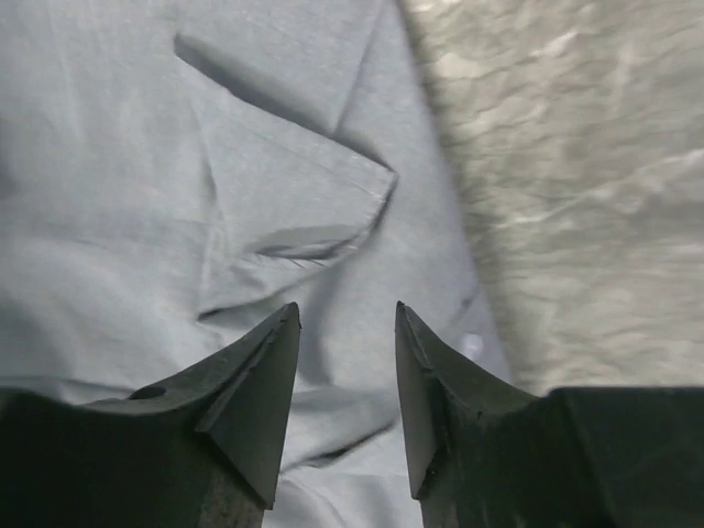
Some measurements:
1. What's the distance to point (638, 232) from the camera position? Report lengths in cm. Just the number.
19.2
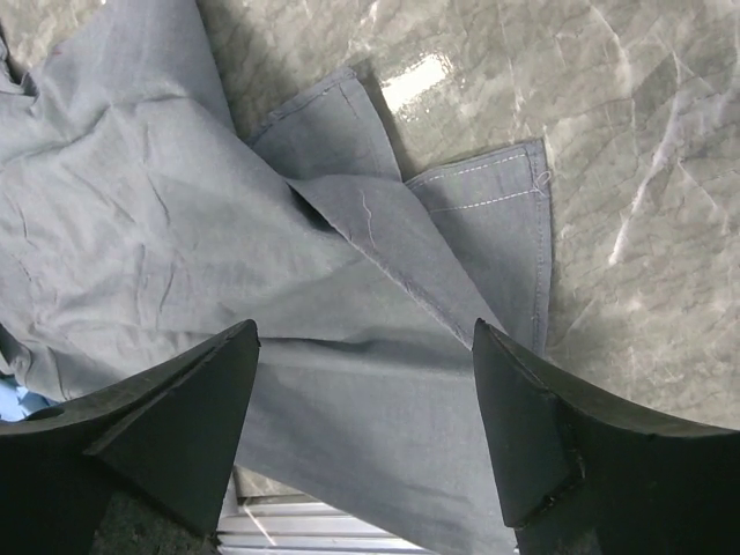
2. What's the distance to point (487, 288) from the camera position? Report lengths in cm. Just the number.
26.6
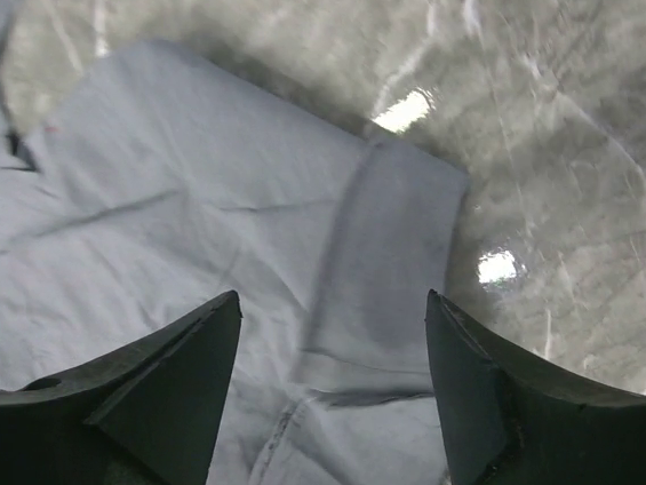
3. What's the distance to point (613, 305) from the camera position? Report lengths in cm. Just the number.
18.6
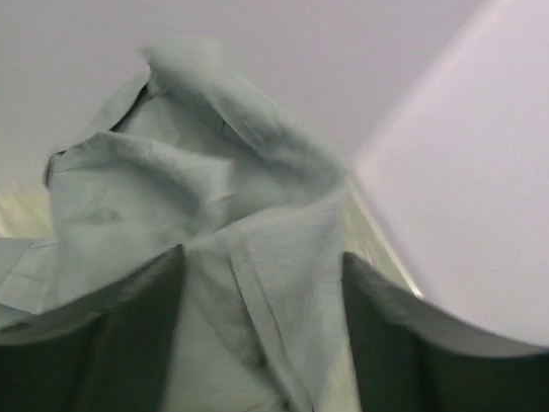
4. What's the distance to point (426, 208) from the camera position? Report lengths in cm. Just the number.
82.4
